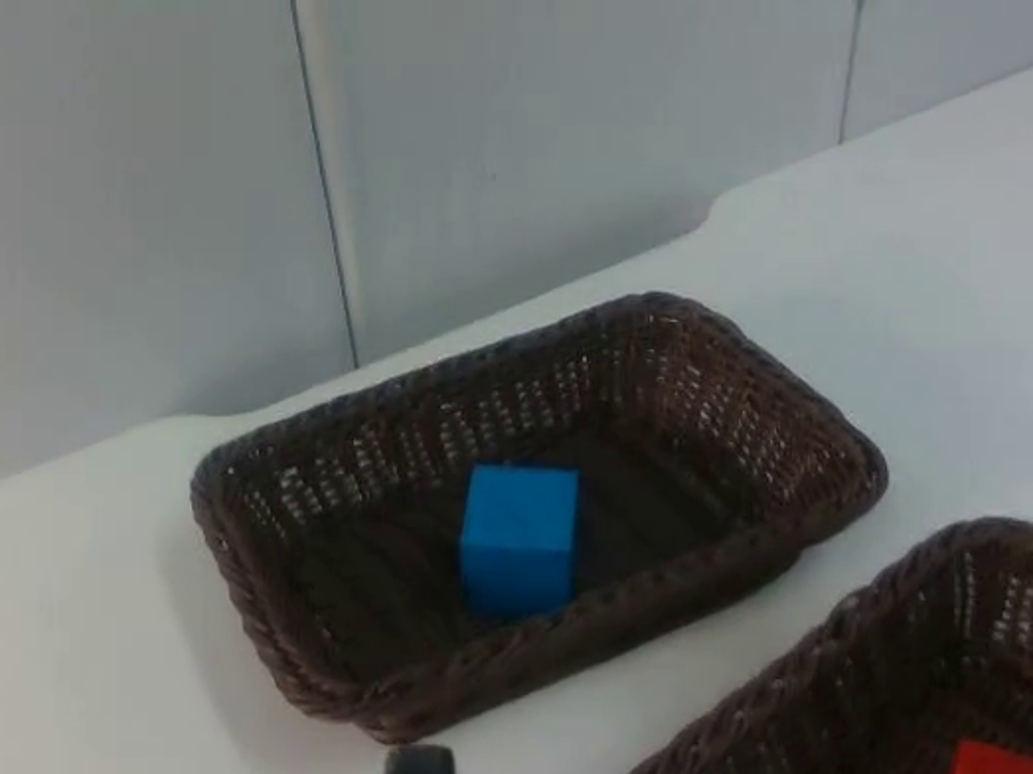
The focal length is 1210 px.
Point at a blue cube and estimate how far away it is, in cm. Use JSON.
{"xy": [522, 508], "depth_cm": 55.0}
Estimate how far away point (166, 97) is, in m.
0.624
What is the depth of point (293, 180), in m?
0.687
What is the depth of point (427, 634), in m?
0.570
